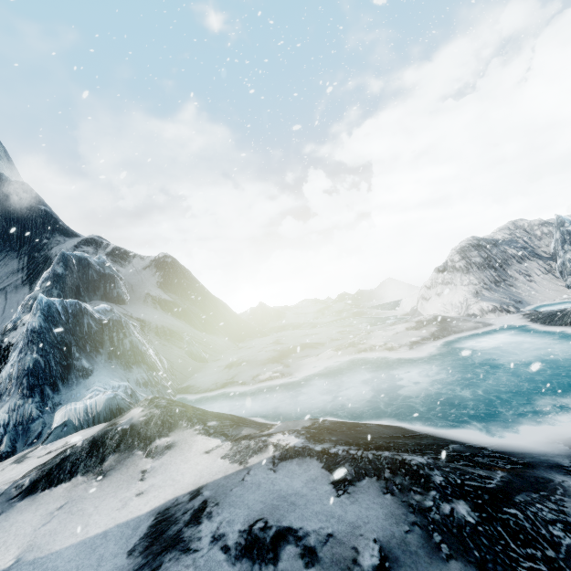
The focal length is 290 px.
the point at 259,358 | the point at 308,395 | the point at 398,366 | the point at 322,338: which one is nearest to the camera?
the point at 308,395

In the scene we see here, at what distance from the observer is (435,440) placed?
5.42m

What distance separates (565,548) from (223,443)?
518 cm

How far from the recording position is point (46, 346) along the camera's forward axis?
12.8m

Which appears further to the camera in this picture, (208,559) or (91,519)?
(91,519)

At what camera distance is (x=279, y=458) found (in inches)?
187

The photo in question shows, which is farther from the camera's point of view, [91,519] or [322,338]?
[322,338]

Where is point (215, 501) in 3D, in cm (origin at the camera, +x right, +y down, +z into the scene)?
(-101, 311, 420)

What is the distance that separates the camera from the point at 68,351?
1334cm

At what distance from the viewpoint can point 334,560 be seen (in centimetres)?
294

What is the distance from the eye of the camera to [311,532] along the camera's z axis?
3282mm

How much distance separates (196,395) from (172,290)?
50.9 ft

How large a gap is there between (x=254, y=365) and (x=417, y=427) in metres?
10.0

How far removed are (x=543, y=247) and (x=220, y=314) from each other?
27.3m

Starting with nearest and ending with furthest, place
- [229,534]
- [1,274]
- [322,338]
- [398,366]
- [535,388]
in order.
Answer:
[229,534], [535,388], [398,366], [322,338], [1,274]

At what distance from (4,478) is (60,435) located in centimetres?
182

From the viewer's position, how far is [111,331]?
50.0 feet

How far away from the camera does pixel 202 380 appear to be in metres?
15.0

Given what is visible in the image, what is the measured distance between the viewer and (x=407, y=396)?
8838 mm

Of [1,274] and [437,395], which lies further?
[1,274]

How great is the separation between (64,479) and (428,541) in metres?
7.07

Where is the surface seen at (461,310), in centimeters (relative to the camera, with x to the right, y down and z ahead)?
(1090, 156, 1799)

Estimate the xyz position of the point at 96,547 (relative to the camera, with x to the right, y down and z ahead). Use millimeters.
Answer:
(-2733, 3803, 4244)
